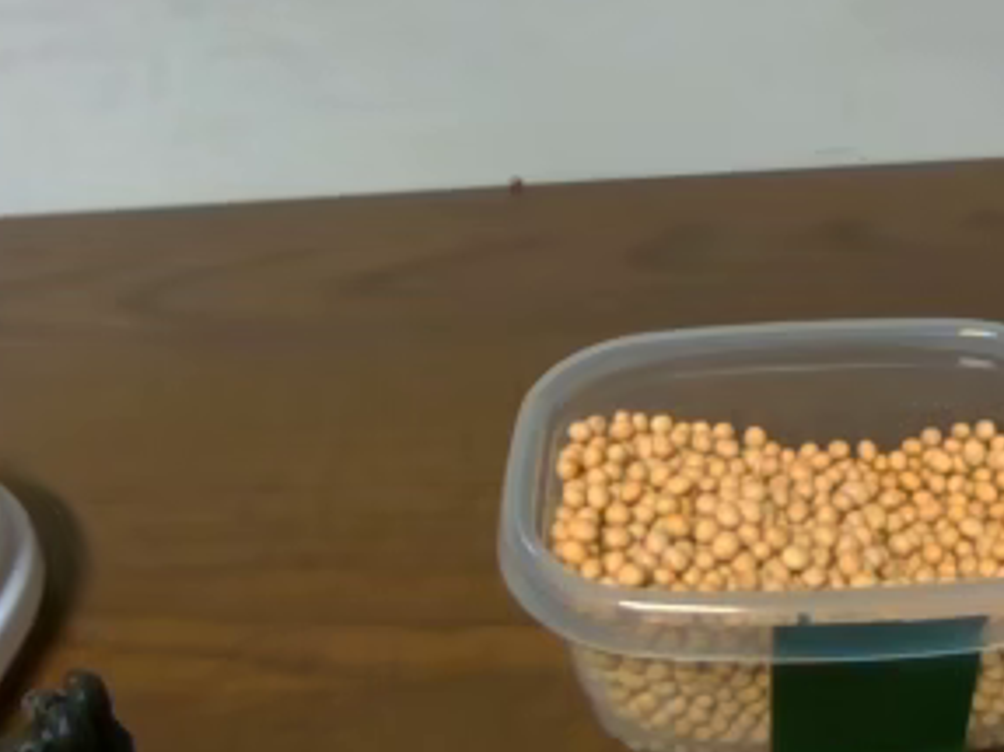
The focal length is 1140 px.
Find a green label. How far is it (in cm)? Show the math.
Location: (865, 711)
Edges: (771, 703), (970, 703)
Apparent size = 970 − 771 = 199 px
Actual size ≈ 4.7 cm
Distance from the camera = focal length × actual size ÷ apparent size = 1140 × 4.7 ÷ 199 = 26.9 cm
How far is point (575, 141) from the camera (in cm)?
60.5
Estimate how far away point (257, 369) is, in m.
0.47
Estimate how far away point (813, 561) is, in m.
0.28
